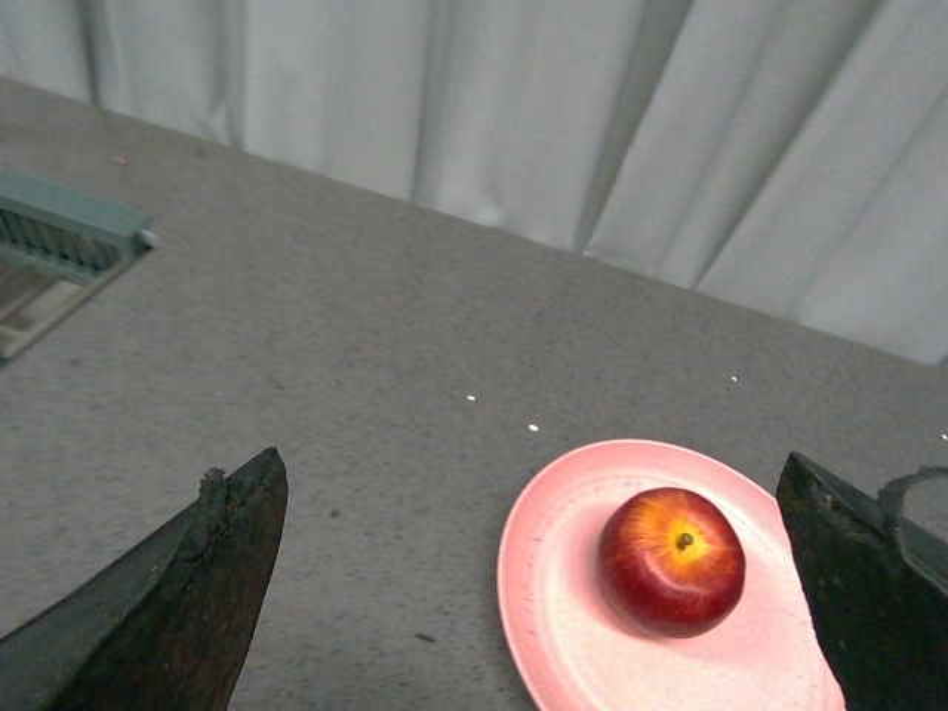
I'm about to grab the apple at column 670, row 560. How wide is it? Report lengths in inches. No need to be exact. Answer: 3 in, roughly.
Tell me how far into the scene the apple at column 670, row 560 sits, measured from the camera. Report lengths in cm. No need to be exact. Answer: Estimated at 31 cm.
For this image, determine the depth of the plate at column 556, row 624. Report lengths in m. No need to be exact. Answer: Looks like 0.34 m.
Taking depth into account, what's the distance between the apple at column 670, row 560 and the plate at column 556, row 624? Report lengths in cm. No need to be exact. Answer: Approximately 8 cm.
